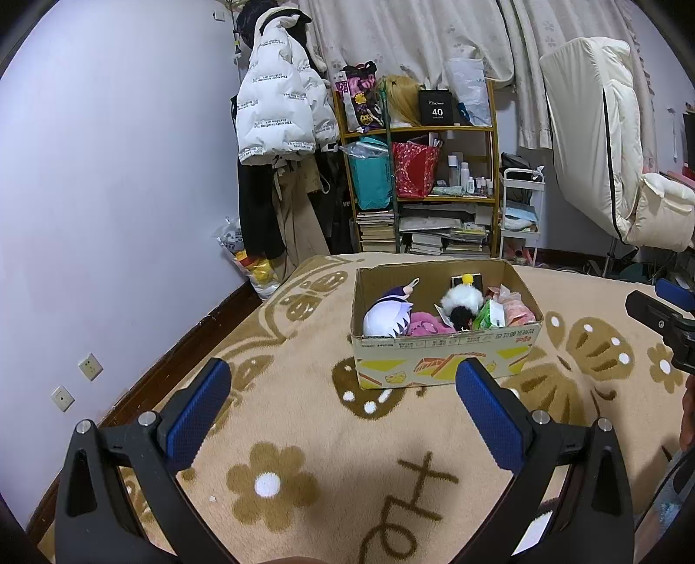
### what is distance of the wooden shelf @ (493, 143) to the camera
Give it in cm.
Its depth is about 89.6 centimetres.

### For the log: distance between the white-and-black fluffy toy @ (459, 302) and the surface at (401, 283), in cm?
About 10.8 centimetres apart.

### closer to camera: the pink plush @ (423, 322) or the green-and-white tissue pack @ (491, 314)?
The green-and-white tissue pack is the nearer one.

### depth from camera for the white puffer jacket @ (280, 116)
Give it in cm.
I'd estimate 81.1 centimetres.

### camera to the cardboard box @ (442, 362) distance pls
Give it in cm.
Roughly 30.5 centimetres.

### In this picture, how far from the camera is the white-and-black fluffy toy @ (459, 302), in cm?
I'd say 32.8 centimetres.

